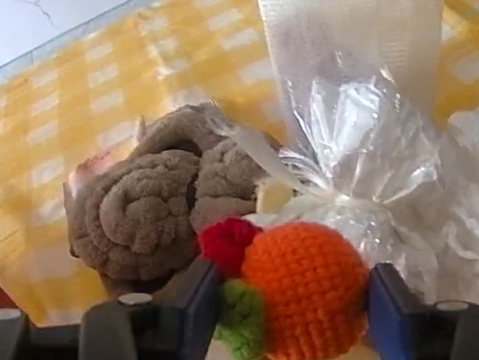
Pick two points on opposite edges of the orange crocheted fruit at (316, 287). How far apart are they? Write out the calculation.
Physical size ≈ 2.2 cm
Edge pixels: (265, 304), (367, 272)
Size in the image = √((367 - 265)² + (304 - 272)²) = 107 px
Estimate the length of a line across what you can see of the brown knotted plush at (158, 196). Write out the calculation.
Physical size ≈ 10.2 cm
Edge pixels: (81, 260), (227, 139)
Size in the image = √((227 - 81)² + (260 - 139)²) = 190 px
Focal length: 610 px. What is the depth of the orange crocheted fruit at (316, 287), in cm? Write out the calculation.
Depth = focal length · physical size / size in the image = 610 · 2.2 / 107 = 12.5 cm
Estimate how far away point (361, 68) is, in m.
0.277
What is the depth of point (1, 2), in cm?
152.1
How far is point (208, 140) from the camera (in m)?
0.347
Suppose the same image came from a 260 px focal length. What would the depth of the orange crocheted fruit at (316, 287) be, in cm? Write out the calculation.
Depth = focal length · physical size / size in the image = 260 · 2.2 / 107 = 5.3 cm
